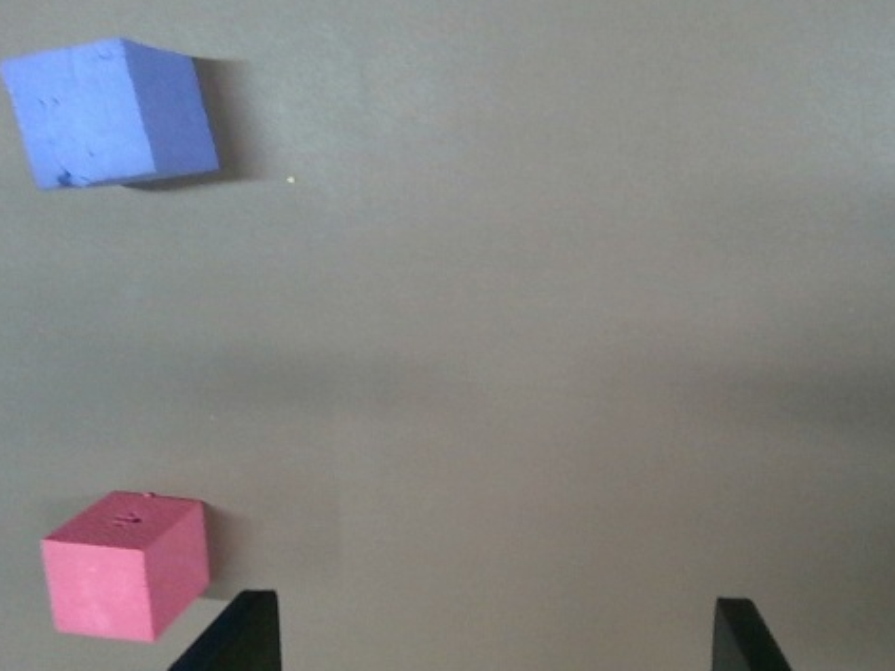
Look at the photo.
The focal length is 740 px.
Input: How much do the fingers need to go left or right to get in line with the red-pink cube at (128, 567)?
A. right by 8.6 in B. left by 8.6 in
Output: B.
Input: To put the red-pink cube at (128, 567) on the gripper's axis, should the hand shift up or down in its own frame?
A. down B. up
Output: A.
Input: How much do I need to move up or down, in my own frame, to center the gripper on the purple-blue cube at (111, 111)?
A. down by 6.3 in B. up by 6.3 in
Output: B.
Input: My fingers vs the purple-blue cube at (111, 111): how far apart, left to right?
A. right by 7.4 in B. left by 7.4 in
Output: B.
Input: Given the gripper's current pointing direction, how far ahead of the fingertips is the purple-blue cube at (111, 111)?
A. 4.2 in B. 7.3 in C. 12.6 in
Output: B.
